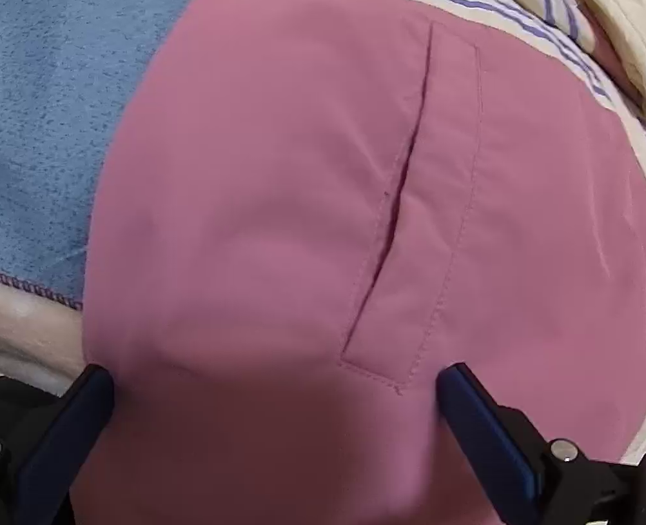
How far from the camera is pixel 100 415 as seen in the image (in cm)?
8.1

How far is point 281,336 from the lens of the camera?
9.1cm

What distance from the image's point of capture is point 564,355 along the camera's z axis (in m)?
0.117

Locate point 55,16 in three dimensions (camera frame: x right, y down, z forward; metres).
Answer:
(-0.091, -0.088, 0.097)

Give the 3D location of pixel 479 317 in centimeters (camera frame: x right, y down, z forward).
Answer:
(4.6, 1.6, 11.0)

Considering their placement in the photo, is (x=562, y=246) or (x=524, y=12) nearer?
(x=562, y=246)

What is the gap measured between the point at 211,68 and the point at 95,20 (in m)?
0.057

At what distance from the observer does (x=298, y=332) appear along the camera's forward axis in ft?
0.304

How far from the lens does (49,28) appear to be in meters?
0.096

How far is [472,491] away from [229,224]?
0.100 m

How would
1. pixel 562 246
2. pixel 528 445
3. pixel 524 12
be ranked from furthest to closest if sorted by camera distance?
pixel 524 12, pixel 562 246, pixel 528 445

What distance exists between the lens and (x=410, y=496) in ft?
0.305

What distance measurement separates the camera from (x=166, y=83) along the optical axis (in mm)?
93

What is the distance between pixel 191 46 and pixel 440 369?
0.113 meters

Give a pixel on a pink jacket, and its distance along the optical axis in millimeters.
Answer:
(289, 204), 95 millimeters

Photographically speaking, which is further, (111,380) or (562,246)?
(562,246)

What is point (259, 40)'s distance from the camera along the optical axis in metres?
0.098

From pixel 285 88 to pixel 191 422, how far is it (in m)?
0.088
